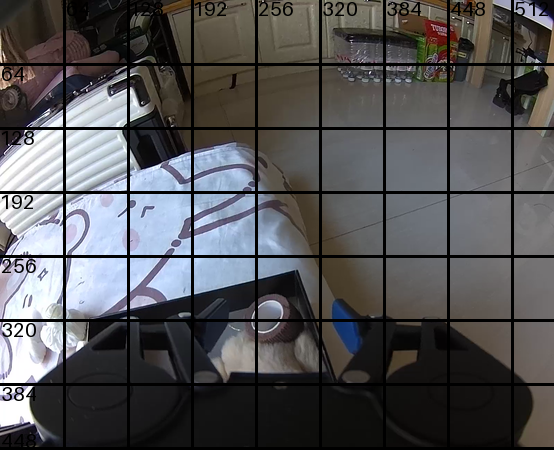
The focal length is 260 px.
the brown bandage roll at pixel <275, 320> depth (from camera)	194 millimeters
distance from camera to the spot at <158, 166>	401 millimeters
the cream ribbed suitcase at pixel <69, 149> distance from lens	325 millimeters
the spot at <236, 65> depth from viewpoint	1005 millimeters
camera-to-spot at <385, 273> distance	445 millimeters
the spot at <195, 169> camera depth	396 millimeters
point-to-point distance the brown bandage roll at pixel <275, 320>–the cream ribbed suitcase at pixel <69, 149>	460 millimeters
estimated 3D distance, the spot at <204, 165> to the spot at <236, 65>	936 millimeters
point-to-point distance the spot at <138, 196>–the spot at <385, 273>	454 millimeters
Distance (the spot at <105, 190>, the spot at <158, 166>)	117 millimeters
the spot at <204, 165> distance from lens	398 millimeters
